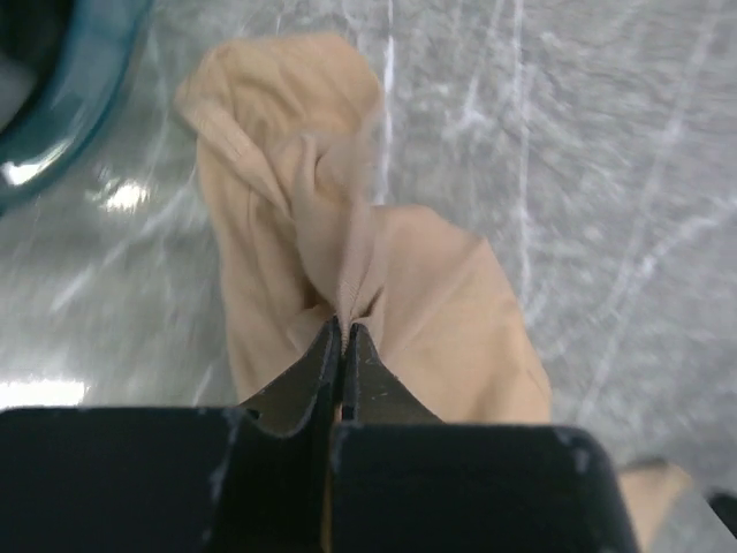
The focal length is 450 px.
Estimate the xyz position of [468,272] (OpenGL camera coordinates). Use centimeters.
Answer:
(6.4, 0.4, -28.7)

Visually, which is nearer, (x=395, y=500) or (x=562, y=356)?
(x=395, y=500)

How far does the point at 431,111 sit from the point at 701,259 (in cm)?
32.1

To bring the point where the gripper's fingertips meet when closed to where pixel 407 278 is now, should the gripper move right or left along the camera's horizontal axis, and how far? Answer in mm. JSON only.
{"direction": "right", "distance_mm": 30}

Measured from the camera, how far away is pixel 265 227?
22.7 centimetres

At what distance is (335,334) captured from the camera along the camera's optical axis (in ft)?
0.427

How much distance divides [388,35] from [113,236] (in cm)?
18.7

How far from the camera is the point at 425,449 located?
0.032 meters

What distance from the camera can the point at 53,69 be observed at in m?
0.129

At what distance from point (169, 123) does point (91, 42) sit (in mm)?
87

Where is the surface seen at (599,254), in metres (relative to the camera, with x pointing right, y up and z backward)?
(0.186, 0.020, -0.358)

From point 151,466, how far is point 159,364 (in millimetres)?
219

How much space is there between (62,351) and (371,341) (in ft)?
0.550

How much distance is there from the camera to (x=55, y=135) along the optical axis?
13.0cm

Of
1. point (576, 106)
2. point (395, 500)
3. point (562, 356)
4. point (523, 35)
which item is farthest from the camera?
point (562, 356)

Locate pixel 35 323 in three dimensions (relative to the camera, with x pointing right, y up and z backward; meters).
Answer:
(-0.151, -0.020, -0.203)

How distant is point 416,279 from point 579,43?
8.64 inches

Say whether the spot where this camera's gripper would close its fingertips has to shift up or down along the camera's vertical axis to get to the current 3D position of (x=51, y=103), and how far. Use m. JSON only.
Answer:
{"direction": "up", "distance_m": 0.068}

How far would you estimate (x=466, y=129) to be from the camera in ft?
0.954

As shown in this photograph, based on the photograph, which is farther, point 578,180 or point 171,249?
point 578,180

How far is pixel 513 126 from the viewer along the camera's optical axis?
0.306 m

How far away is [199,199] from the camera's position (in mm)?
227

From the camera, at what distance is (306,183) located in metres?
0.224

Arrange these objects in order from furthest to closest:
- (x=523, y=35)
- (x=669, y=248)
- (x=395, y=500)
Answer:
1. (x=669, y=248)
2. (x=523, y=35)
3. (x=395, y=500)

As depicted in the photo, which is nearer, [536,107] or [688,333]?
[536,107]

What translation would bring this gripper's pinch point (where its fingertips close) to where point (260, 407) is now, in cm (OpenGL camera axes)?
(-1.3, -0.5, 7.0)

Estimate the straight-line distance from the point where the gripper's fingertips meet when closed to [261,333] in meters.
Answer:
0.097
